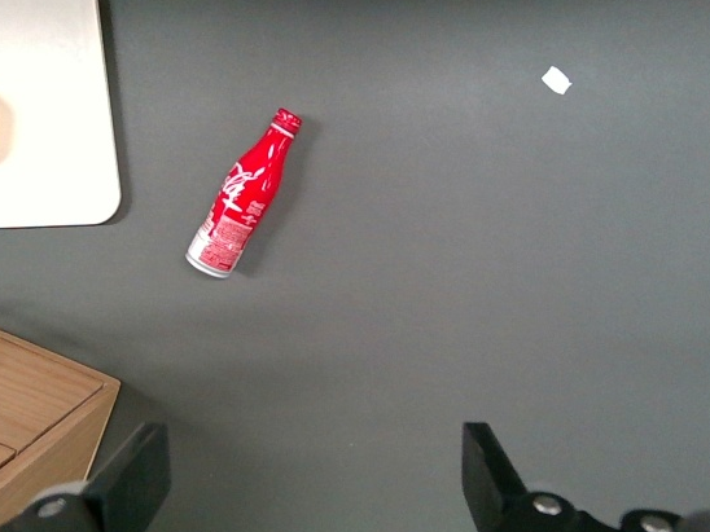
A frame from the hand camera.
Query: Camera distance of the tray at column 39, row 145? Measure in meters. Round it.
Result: Roughly 0.54 m.
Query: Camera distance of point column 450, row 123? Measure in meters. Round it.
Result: Roughly 0.54 m.
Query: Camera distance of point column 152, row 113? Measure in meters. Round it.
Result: Roughly 0.54 m.
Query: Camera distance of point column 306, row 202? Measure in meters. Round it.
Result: Roughly 0.55 m.
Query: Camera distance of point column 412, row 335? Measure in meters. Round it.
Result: Roughly 0.58 m.
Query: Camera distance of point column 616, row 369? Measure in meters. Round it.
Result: Roughly 0.59 m.
